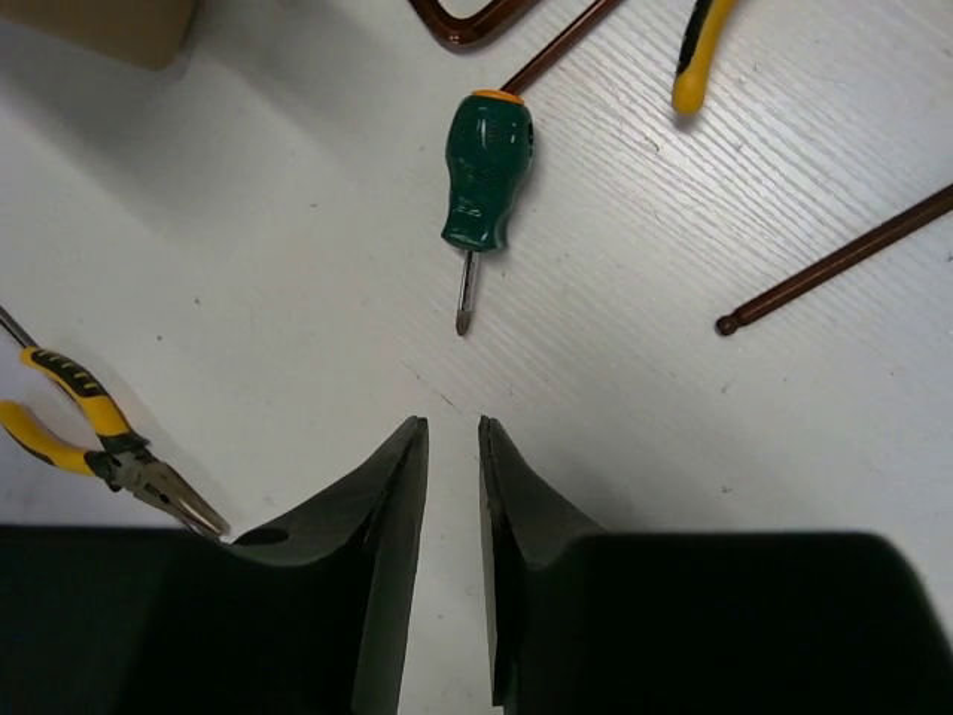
From the camera's view, which way would the brown hex key near column 909, row 222 have to be slid to move it toward the gripper, right or left? -> Left.
Compared with the left side of the image, does the right side show more or less of the brown hex key near column 909, row 222? -> More.
